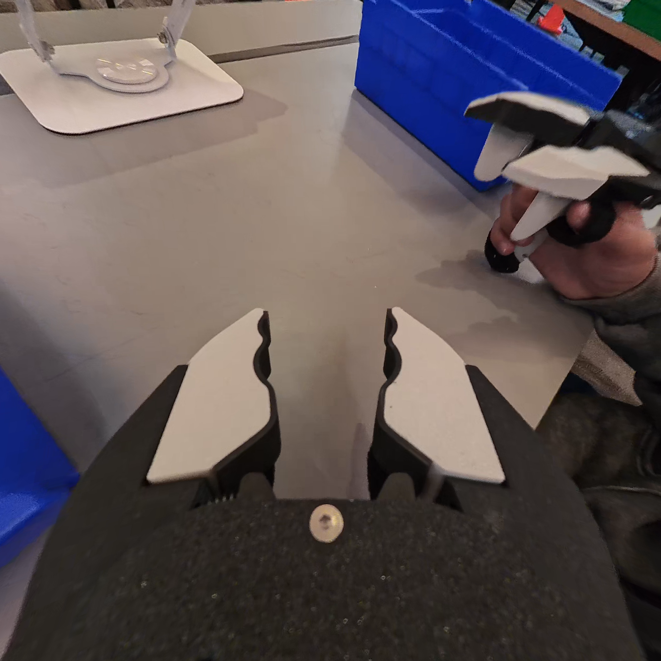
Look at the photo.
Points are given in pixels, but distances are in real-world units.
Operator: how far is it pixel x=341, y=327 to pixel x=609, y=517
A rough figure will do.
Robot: 27 cm.
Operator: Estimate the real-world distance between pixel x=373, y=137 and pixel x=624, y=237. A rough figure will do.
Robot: 30 cm.
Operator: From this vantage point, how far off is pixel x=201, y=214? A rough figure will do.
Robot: 26 cm.
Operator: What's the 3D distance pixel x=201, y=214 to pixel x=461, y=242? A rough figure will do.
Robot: 27 cm.
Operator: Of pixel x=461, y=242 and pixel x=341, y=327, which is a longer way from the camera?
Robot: Pixel x=461, y=242.
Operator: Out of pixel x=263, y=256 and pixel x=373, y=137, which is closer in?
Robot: Pixel x=263, y=256.
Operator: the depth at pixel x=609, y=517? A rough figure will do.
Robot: 23 cm.
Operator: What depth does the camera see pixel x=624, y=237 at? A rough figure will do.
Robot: 21 cm.
